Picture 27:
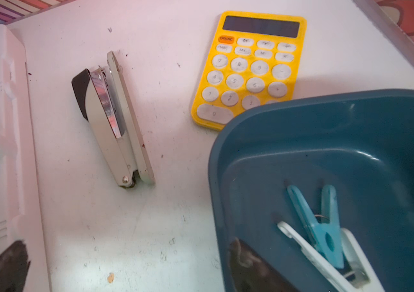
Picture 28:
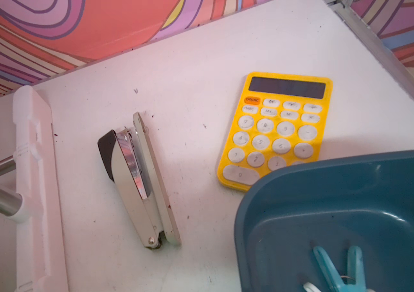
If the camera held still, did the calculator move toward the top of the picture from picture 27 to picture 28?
no
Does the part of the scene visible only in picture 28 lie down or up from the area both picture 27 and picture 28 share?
up
